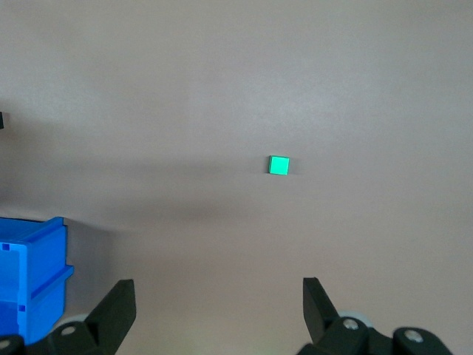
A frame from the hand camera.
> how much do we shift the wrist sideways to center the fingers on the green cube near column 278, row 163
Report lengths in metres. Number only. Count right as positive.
0.096
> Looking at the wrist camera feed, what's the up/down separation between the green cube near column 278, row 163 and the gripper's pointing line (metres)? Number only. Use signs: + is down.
-0.042
